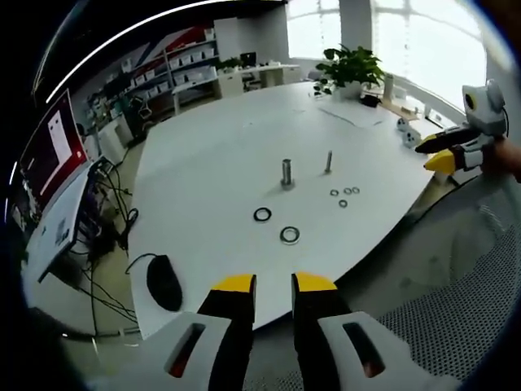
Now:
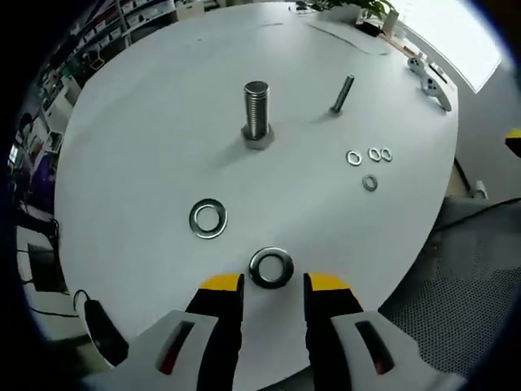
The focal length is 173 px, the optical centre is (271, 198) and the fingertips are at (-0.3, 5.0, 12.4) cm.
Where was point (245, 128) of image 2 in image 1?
[282, 180]
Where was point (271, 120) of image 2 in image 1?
[293, 177]
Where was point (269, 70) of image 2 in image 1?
[295, 146]
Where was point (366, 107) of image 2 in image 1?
[349, 166]
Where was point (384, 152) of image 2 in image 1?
[354, 188]
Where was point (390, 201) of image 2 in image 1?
[355, 212]
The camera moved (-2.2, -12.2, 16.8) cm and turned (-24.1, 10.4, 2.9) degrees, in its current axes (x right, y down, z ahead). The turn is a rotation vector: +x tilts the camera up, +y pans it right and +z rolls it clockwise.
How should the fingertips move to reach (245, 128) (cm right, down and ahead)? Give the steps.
Same point in image 1: (282, 180)
Lens distortion: too large to triangulate
Depth ≈ 15.8 cm
Right of the camera ≈ -2.5 cm
Down from the camera ≈ -6.8 cm
Offset = (right, down, depth) − fingertips = (-2.5, -6.8, 15.8) − (-0.3, 5.0, 12.4) = (-2.2, -11.8, 3.4) cm
Between the fingers? no
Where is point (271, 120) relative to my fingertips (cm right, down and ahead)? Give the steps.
Same point in image 1: (293, 177)
Lens distortion: too large to triangulate
Depth ≈ 18.0 cm
Right of the camera ≈ 0.0 cm
Down from the camera ≈ -8.7 cm
Offset = (right, down, depth) − fingertips = (0.0, -8.7, 18.0) − (-0.3, 5.0, 12.4) = (0.3, -13.7, 5.6) cm
Between the fingers? no
